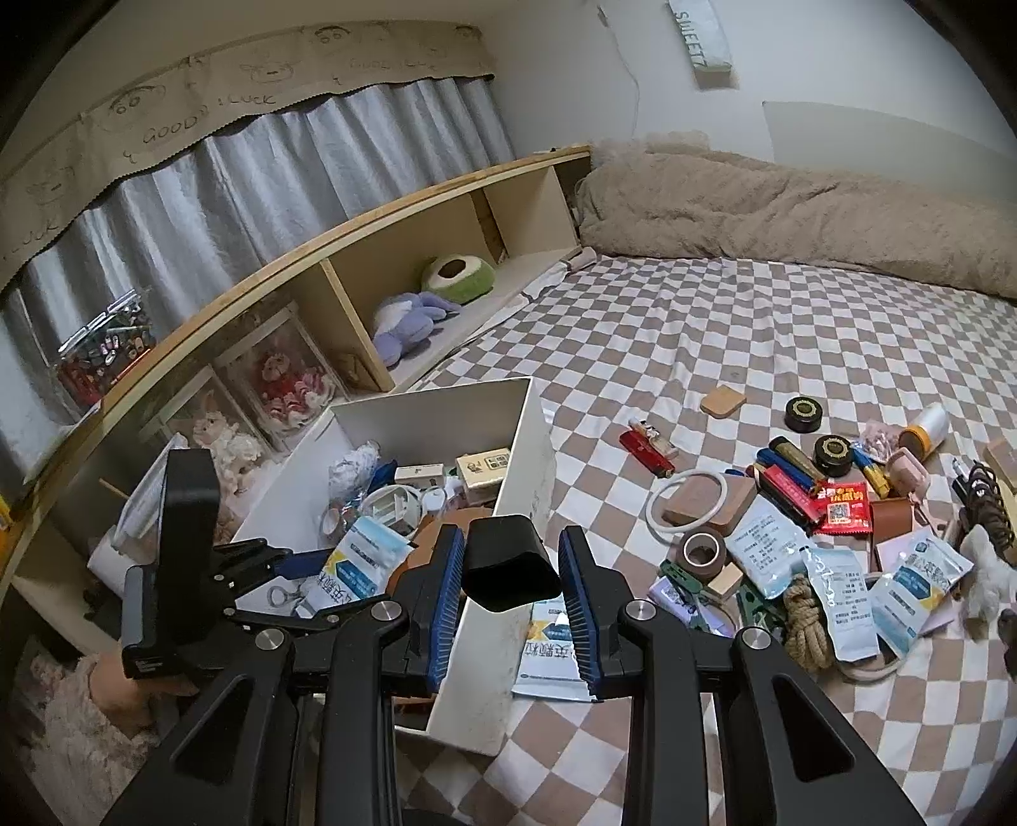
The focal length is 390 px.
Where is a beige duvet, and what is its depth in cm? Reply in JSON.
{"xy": [795, 197], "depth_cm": 61.7}
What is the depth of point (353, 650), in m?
0.063
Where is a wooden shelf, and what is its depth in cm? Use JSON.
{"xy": [395, 255], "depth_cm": 84.7}
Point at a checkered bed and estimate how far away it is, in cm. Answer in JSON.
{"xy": [700, 331], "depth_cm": 56.8}
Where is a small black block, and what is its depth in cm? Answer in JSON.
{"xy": [509, 560], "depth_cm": 10.8}
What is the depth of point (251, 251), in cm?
62.7
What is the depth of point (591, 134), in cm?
98.4
